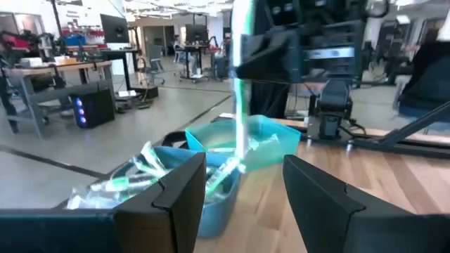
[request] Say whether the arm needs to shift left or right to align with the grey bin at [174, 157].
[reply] In the photo, the grey bin at [174, 157] is found to the left of the gripper.
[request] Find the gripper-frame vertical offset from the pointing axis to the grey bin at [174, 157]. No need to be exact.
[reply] The TCP, moving up or down in gripper coordinates to center on the grey bin at [174, 157], needs to go 16 centimetres down.
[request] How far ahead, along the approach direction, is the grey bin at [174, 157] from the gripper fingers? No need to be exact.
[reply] For the fingertips to be even with the grey bin at [174, 157], the arm must advance 32 centimetres.
